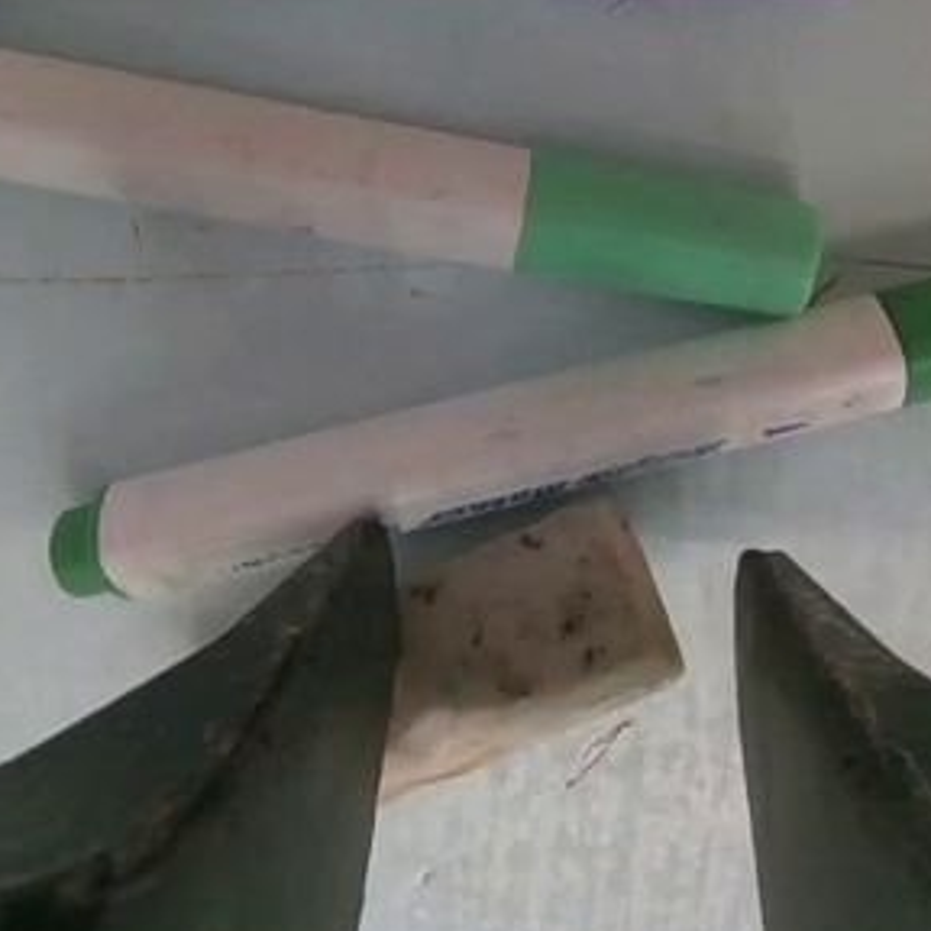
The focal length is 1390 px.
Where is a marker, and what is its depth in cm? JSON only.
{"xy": [483, 454], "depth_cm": 14.6}
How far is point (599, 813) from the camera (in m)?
0.17
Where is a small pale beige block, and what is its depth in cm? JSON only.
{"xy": [541, 648], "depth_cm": 14.6}
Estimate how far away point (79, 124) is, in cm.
13.4
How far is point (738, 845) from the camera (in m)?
0.17
